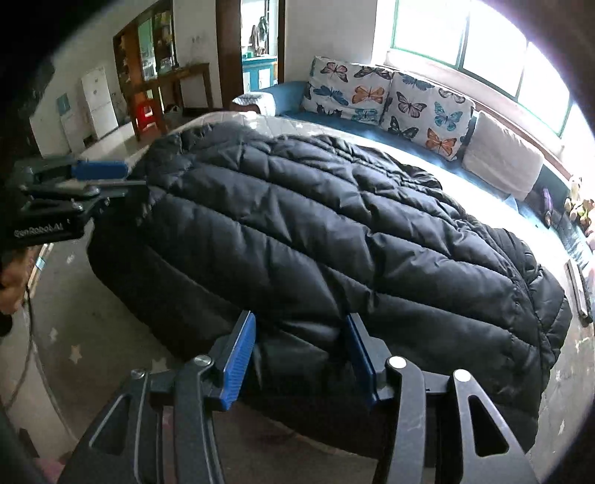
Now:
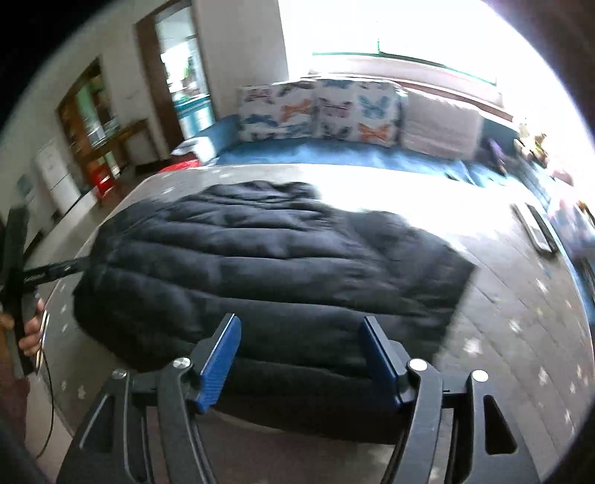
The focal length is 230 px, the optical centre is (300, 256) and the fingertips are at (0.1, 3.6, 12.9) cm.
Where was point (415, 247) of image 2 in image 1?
[542, 282]
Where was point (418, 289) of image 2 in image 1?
[549, 325]
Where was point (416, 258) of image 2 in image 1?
[543, 292]
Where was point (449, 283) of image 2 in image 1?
[563, 325]
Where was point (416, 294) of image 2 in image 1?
[547, 330]
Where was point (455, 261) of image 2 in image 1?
[565, 306]
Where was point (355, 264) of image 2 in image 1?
[514, 286]
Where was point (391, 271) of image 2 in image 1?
[531, 301]
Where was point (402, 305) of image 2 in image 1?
[540, 338]
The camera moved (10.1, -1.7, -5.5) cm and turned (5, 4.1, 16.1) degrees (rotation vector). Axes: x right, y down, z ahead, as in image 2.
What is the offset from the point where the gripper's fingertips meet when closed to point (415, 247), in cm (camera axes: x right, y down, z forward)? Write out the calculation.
Same point in image 1: (542, 282)
Lens distortion: too large to triangulate
Depth ≈ 17.7 cm
Right of the camera ≈ 9.7 cm
Down from the camera ≈ -0.8 cm
From the fingertips = (right, down, depth) - fingertips = (9.7, -0.8, 17.7) - (0.1, 3.6, 12.9) = (9.6, -4.4, 4.8) cm
If I closed now, would that point be between the fingertips? no
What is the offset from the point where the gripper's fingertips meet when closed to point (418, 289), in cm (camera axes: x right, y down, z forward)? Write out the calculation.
Same point in image 1: (549, 325)
Lens distortion: too large to triangulate
Depth ≈ 15.1 cm
Right of the camera ≈ 8.7 cm
Down from the camera ≈ 2.4 cm
From the fingertips = (right, down, depth) - fingertips = (8.7, 2.4, 15.1) - (0.1, 3.6, 12.9) = (8.6, -1.2, 2.2) cm
If I closed now, would that point be between the fingertips? no
